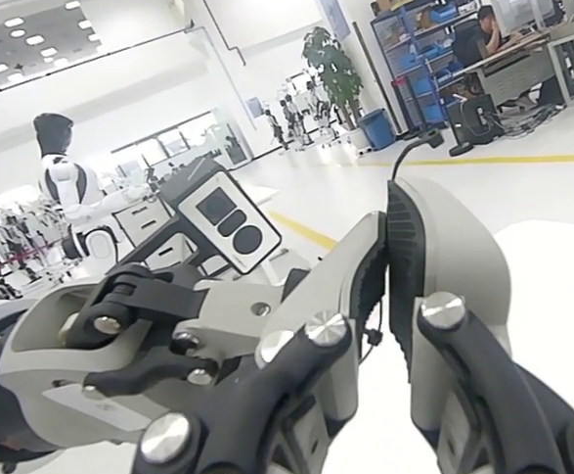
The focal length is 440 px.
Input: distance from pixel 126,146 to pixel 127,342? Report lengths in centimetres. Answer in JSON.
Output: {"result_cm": 768.5}
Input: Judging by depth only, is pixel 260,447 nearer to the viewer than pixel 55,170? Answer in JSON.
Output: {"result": true}
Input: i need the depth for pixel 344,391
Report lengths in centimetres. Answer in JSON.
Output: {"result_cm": 8.8}
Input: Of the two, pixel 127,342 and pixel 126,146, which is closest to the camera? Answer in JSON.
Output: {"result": "pixel 127,342"}
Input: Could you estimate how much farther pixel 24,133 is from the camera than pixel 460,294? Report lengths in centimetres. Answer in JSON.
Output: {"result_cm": 701.0}
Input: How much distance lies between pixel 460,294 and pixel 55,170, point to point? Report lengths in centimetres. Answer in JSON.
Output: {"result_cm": 284.0}
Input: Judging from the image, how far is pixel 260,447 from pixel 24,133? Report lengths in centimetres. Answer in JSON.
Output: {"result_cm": 803.0}
